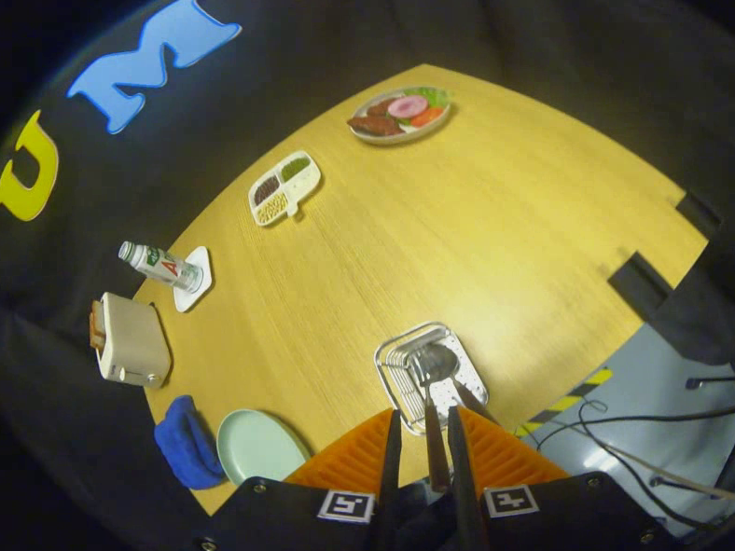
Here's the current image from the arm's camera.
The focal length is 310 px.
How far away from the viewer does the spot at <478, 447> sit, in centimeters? About 9.1 cm.
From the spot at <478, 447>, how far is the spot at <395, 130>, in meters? About 0.592 m.
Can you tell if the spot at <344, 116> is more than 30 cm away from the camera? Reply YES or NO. YES
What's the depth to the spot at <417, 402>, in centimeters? Looks like 29.1 cm.
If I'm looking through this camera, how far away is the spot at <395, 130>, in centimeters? It's 53.2 cm away.
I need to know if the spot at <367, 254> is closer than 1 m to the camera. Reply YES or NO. YES
